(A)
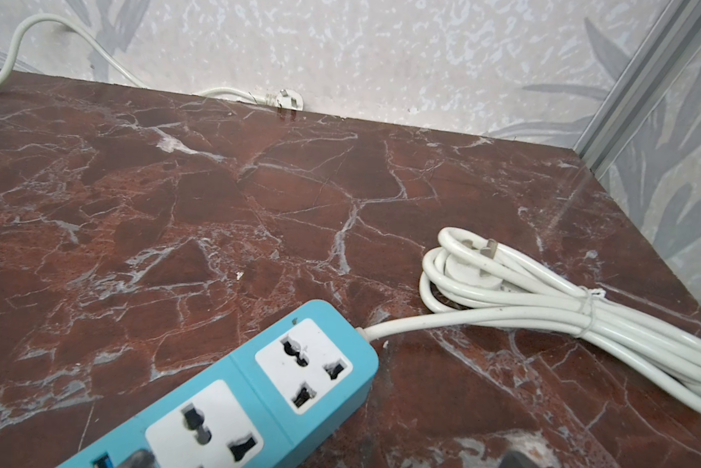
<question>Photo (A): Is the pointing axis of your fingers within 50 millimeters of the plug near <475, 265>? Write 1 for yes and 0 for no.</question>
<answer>0</answer>
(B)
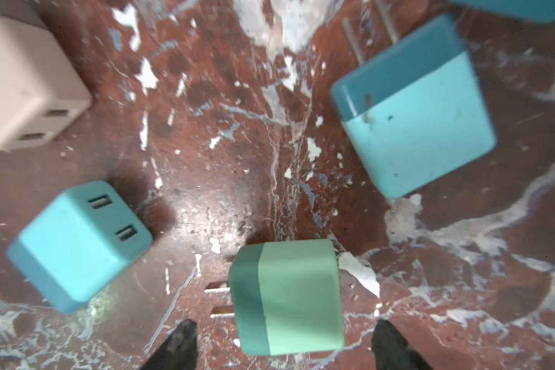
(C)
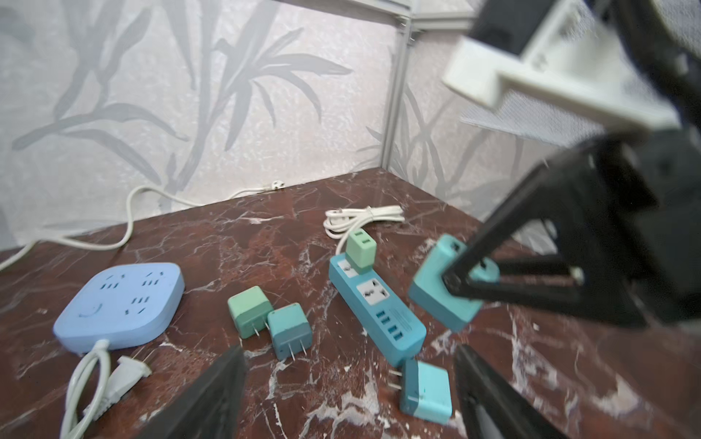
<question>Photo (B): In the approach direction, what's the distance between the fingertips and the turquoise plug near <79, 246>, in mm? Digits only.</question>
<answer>29</answer>
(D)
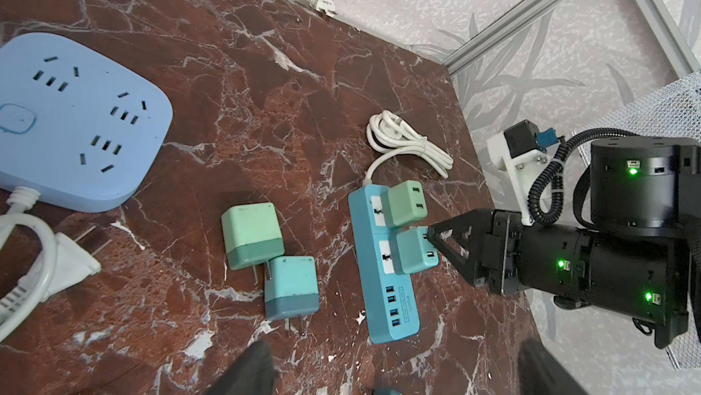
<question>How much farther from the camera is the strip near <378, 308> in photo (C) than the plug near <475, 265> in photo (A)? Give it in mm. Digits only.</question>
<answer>93</answer>
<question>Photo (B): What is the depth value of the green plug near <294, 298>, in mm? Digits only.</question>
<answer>108</answer>
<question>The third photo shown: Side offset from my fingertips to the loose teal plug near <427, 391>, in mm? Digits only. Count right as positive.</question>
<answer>+76</answer>
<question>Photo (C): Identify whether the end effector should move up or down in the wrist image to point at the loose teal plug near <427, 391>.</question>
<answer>down</answer>
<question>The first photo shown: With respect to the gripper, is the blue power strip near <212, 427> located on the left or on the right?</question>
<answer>left</answer>
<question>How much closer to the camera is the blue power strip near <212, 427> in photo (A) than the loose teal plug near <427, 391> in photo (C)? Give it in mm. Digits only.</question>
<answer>100</answer>
